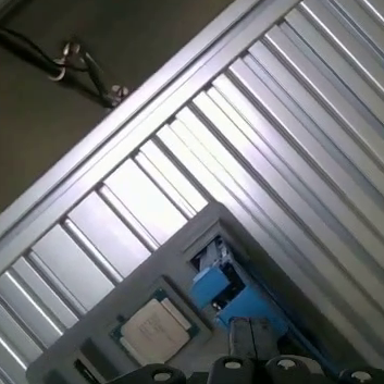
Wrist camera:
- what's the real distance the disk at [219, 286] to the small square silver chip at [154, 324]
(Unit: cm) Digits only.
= 16.1
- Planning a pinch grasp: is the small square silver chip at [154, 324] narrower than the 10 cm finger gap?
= yes
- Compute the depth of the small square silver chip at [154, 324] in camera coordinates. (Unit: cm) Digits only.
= 31.6
